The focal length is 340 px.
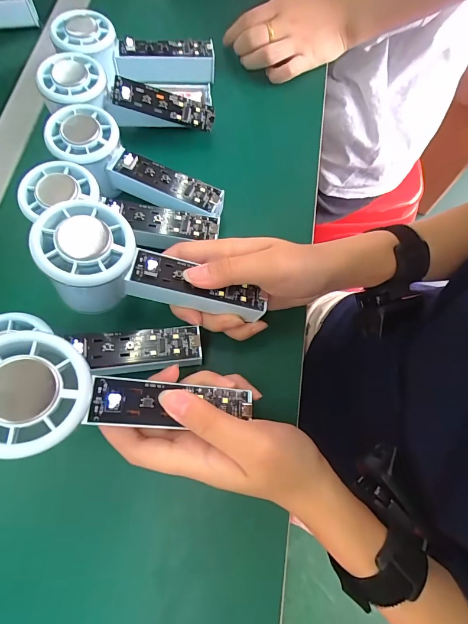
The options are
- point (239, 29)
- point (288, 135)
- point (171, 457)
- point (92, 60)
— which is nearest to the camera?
point (171, 457)

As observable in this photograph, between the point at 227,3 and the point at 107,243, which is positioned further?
the point at 227,3

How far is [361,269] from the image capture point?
0.267 meters

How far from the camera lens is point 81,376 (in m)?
0.171

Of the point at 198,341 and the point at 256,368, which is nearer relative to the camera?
the point at 198,341

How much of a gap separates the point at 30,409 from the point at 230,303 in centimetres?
13.2

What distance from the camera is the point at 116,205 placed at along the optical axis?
268mm

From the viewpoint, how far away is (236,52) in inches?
14.36

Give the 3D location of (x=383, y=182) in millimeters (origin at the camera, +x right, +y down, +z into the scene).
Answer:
(233, -202, 528)

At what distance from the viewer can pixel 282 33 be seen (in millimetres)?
345

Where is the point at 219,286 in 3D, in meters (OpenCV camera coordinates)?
(-0.010, -0.017, 0.227)

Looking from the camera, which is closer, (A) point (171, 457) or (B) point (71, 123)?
(A) point (171, 457)

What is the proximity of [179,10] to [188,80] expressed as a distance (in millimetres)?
230

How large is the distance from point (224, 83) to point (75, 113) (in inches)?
6.75

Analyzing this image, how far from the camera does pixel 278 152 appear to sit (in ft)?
1.471

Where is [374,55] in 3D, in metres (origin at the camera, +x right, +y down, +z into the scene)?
(0.169, -0.308, 0.407)

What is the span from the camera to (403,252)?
0.277m

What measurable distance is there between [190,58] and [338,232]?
0.437 m

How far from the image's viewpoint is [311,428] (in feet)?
1.206

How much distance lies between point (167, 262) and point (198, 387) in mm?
88

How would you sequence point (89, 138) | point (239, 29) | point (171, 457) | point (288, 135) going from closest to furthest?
1. point (171, 457)
2. point (89, 138)
3. point (239, 29)
4. point (288, 135)

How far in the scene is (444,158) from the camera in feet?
3.523

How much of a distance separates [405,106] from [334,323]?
29.6 cm
